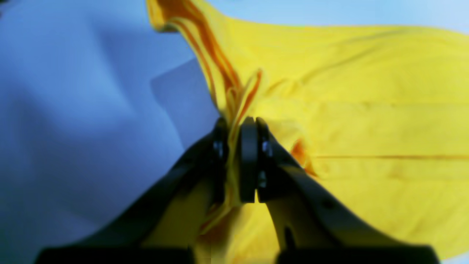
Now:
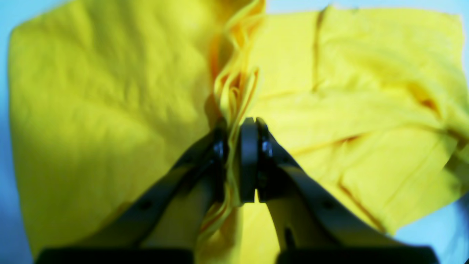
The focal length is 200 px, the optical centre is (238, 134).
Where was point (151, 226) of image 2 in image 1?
on the gripper
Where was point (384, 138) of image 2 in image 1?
out of view
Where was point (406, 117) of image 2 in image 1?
out of view
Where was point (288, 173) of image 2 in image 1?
on the gripper
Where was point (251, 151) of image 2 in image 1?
moved
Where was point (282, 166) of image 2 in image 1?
on the gripper
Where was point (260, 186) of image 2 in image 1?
on the gripper
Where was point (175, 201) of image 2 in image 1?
on the gripper
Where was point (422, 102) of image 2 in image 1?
out of view
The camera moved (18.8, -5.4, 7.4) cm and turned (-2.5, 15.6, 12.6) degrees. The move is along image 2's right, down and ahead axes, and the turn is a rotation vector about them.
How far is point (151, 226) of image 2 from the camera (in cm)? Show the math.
In image 1: it moves with the camera, so can't triangulate
Depth by eye ≈ 5.4 cm
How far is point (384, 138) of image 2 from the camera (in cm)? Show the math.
In image 1: out of view, so can't triangulate
Depth by eye ≈ 19.6 cm
